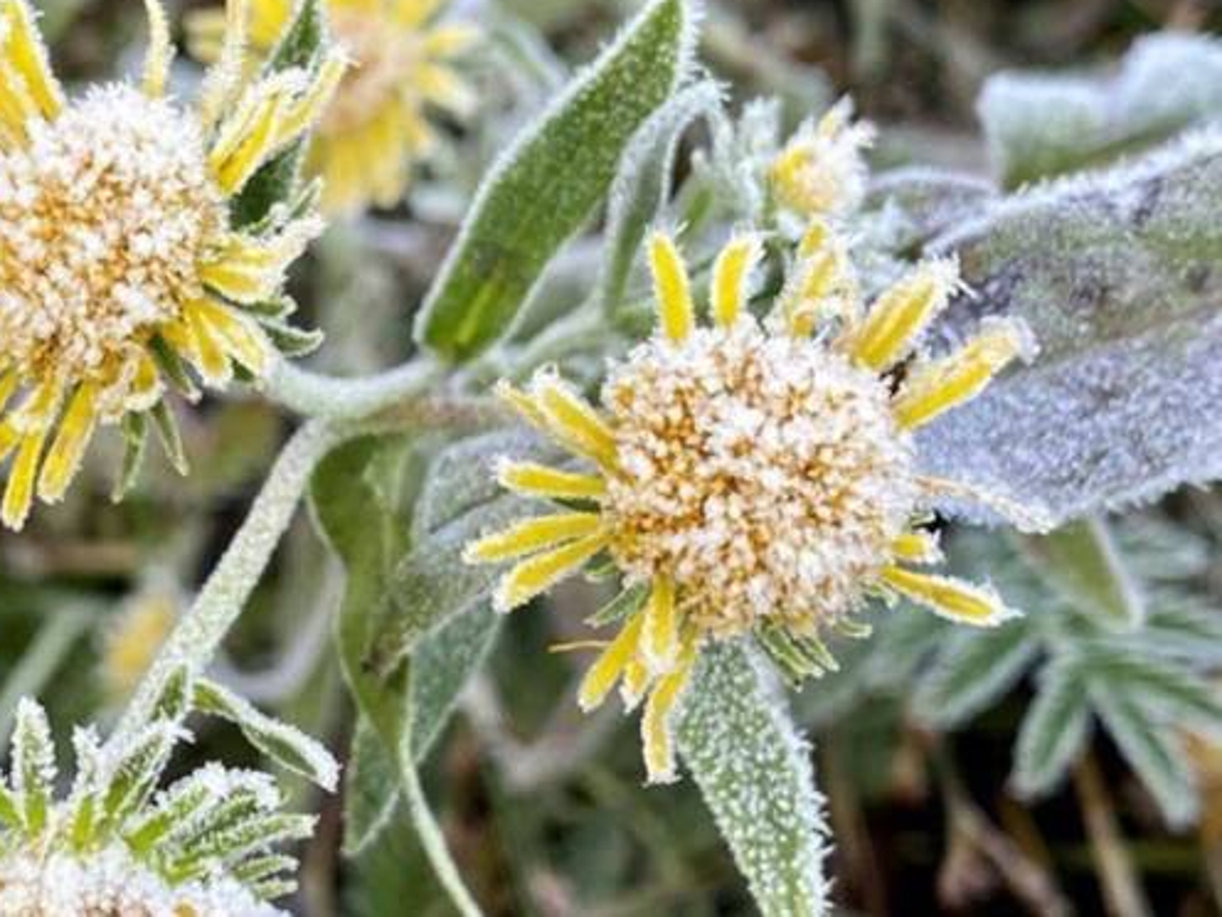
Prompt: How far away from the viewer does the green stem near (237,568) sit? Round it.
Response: approximately 19 centimeters

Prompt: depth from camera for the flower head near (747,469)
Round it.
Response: approximately 18 centimeters

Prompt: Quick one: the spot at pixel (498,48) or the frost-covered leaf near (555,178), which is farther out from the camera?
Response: the spot at pixel (498,48)

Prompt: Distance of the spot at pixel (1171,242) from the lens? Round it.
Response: approximately 19 centimeters

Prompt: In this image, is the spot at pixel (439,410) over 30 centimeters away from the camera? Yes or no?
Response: no

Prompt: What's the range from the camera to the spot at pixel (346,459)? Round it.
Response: approximately 20 centimeters

